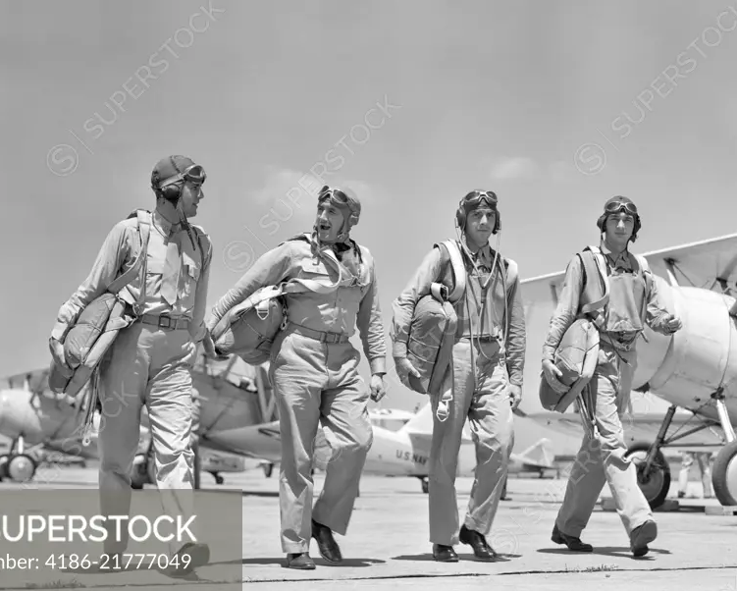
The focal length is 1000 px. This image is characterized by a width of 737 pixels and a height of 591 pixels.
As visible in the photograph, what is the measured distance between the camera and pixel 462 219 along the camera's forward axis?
5.68 m

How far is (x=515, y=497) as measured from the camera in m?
18.7

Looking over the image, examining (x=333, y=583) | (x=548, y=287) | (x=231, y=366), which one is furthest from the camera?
(x=231, y=366)

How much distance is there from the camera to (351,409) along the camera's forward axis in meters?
5.05

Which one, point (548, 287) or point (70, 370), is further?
point (548, 287)

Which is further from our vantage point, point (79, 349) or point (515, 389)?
point (515, 389)

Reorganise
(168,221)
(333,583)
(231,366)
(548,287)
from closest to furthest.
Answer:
(333,583)
(168,221)
(548,287)
(231,366)

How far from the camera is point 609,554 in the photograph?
558cm

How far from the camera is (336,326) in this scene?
201 inches

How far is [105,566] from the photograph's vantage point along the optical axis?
14.8 ft

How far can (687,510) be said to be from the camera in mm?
11767

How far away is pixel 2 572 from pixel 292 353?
1.62 m

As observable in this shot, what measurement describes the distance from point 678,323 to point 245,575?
316 cm

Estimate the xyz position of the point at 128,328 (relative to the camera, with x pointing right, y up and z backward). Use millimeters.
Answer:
(-1138, -155, -4779)

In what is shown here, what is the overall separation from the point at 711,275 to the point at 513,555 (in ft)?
26.3

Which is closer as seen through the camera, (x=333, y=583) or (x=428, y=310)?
(x=333, y=583)

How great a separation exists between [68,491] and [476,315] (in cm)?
971

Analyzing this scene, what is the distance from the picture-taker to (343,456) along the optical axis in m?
4.98

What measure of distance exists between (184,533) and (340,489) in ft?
3.00

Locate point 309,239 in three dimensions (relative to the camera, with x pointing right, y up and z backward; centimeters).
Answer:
(-31, 29, -522)

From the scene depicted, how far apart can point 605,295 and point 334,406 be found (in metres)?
1.84

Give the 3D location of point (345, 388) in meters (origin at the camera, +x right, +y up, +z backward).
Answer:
(-0.11, -0.47, -5.09)

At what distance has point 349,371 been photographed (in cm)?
510
